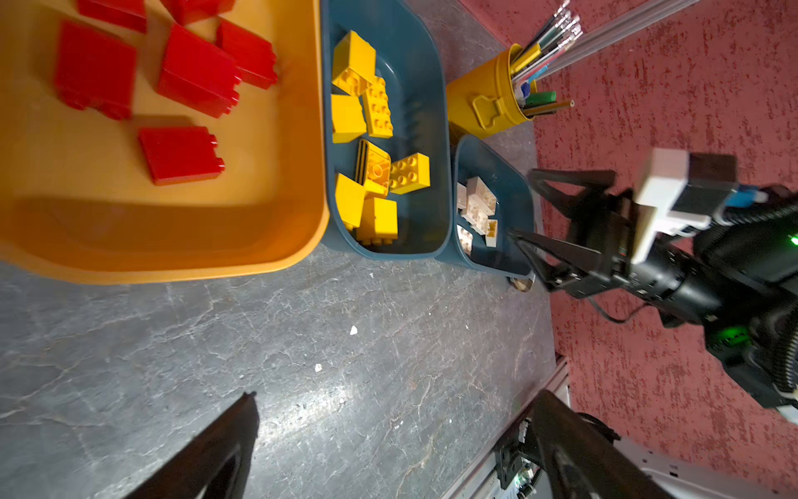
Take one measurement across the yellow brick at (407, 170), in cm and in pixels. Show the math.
Actual size ~ 3.6 cm
Opposite edges: (404, 158), (413, 190)
Size in pixels = sqrt((413 - 404)**2 + (190 - 158)**2) = 33 px
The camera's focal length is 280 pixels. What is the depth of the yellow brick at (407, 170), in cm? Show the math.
Distance = focal length * actual size / size in pixels = 280 * 3.6 / 33 = 30.5 cm
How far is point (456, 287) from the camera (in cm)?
43.2
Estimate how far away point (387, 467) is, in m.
0.315
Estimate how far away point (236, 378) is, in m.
0.218
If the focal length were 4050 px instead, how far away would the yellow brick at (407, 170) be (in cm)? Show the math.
Distance = focal length * actual size / size in pixels = 4050 * 3.6 / 33 = 441.8 cm
